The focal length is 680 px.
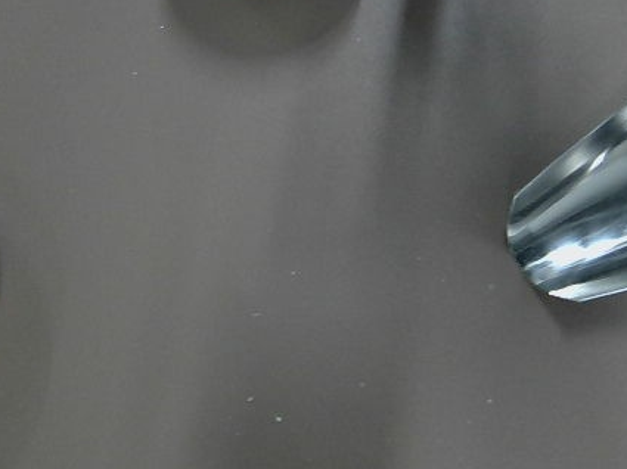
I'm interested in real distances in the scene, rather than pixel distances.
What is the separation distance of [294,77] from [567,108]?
167 mm

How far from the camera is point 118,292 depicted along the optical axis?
0.415 metres

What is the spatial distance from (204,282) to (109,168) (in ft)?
0.319

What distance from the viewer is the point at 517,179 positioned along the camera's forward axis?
1.308ft

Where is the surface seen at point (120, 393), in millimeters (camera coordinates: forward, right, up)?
(404, -113, -92)

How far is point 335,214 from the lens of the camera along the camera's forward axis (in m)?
0.408

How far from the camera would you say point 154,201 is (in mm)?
423

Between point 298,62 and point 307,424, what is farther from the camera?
point 298,62

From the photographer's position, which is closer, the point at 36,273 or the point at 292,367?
the point at 292,367

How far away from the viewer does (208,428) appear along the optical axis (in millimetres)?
394

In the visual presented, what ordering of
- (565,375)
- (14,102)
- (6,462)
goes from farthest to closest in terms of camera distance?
1. (14,102)
2. (6,462)
3. (565,375)

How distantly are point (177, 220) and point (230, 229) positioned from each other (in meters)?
0.034

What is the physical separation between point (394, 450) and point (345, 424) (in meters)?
0.030

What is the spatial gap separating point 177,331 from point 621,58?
12.26 inches

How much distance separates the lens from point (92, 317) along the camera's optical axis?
414mm

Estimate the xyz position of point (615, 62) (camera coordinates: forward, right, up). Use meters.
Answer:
(0.405, 0.182, 0.103)

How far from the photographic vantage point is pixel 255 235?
411 millimetres

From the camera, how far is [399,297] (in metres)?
0.394

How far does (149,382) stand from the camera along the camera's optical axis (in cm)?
40.3

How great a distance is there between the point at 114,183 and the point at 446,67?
0.220m

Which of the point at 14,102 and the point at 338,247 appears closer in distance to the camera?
the point at 338,247

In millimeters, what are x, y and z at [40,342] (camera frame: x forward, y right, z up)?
(415, -164, -65)

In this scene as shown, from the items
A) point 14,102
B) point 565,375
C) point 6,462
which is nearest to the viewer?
point 565,375
